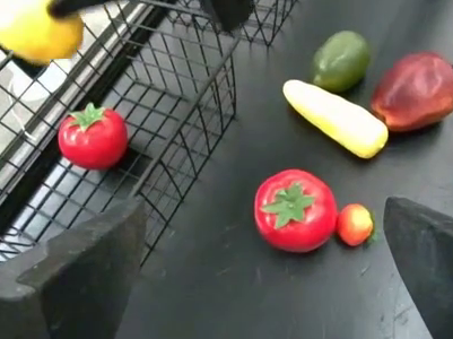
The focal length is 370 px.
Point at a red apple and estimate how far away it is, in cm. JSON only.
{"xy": [417, 97], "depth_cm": 32.6}
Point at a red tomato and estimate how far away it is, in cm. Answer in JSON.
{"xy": [296, 213], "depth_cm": 28.5}
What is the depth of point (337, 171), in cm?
36.4
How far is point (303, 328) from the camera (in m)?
0.303
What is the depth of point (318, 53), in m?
0.388
